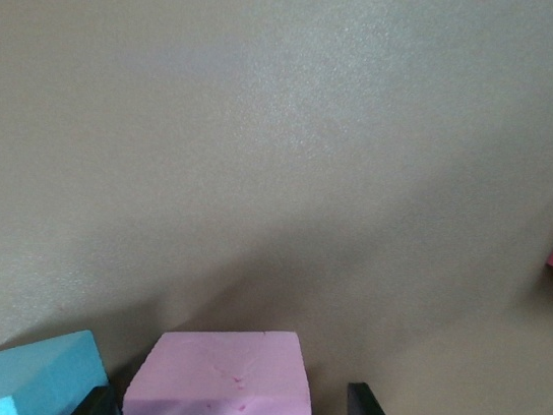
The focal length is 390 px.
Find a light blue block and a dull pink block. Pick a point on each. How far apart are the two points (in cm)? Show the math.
Light blue block: at (15, 394), depth ≈ 13.0 cm
Dull pink block: at (217, 404), depth ≈ 12.9 cm
Difference across the image ≈ 6.7 cm
Depth difference = 13.0 - 12.9 = 0.1 cm
Distance = √(difference across the image² + depth difference²) = √(6.7² + 0.1²) = 6.7 cm
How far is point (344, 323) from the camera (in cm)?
18.6
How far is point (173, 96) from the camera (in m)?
0.17
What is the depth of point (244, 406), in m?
0.13
